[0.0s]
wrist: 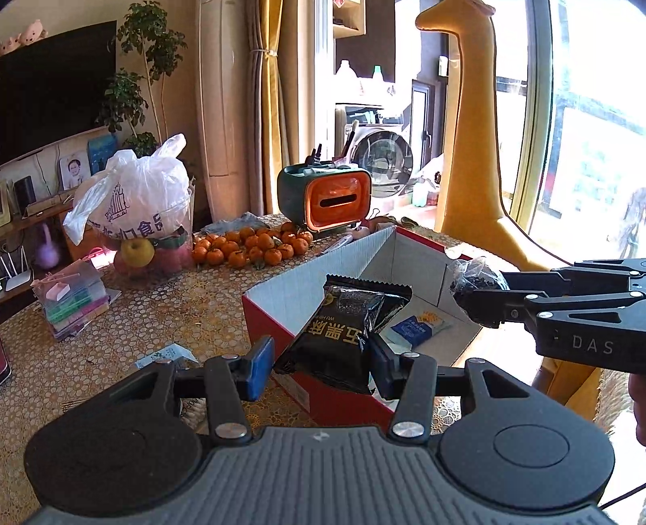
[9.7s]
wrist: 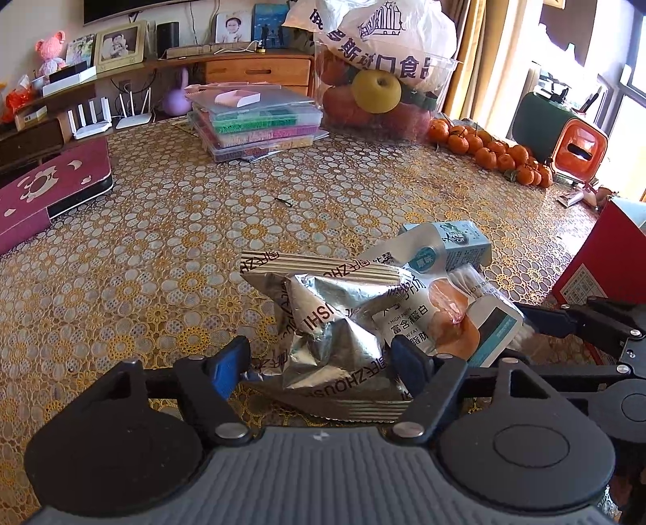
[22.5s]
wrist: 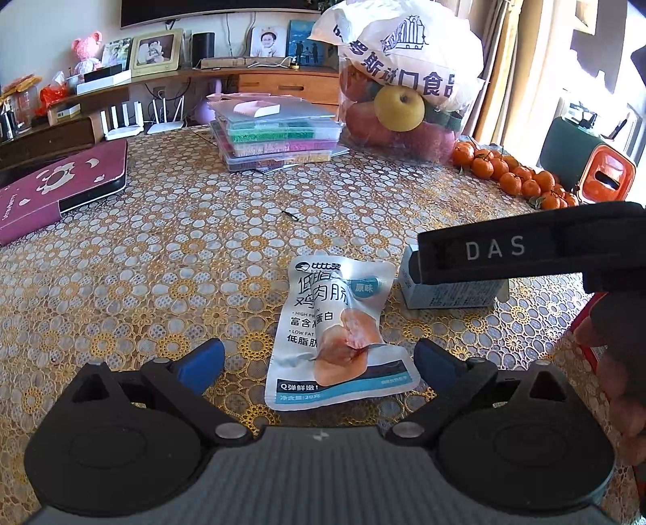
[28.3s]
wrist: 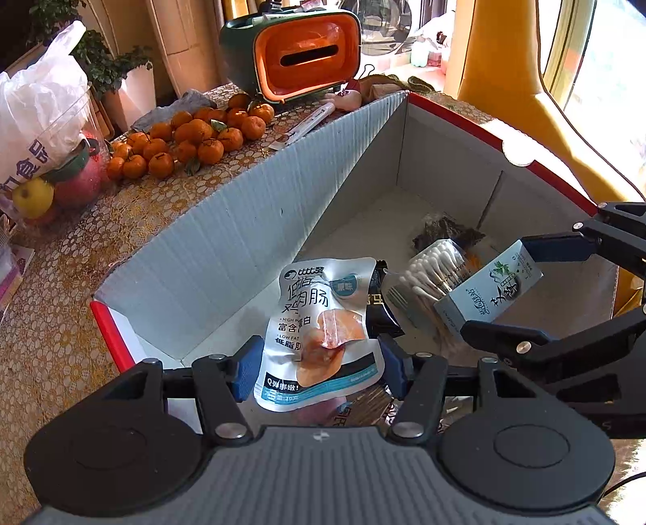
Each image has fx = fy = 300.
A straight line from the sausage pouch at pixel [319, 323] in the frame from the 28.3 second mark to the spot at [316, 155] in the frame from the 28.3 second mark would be 11.2 cm long.
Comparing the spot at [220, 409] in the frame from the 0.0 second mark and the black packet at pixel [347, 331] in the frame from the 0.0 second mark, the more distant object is the black packet at pixel [347, 331] in the frame from the 0.0 second mark.
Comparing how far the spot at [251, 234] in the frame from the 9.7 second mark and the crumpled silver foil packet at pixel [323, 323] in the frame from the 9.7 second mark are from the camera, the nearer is the crumpled silver foil packet at pixel [323, 323] in the frame from the 9.7 second mark.
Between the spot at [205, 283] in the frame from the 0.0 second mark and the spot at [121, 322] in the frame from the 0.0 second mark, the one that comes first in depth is the spot at [121, 322] in the frame from the 0.0 second mark.
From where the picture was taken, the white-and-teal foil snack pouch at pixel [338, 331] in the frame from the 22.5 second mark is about 15.0 cm away.
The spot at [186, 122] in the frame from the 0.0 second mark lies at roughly 151.7 cm from the camera.
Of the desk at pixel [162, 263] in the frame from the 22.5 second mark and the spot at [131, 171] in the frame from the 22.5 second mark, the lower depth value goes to the desk at pixel [162, 263] in the frame from the 22.5 second mark.
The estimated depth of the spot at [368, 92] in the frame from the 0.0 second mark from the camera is 172.2 cm.
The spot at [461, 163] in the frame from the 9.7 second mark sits 39.3 cm from the camera.
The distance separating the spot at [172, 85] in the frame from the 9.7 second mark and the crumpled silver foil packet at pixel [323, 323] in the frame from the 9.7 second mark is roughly 165.2 cm.
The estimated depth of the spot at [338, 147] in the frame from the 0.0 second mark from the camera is 173.0 cm.
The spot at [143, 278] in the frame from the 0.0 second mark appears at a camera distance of 53.3 cm.
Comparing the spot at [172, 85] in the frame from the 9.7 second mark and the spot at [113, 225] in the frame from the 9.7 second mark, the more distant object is the spot at [172, 85] in the frame from the 9.7 second mark.
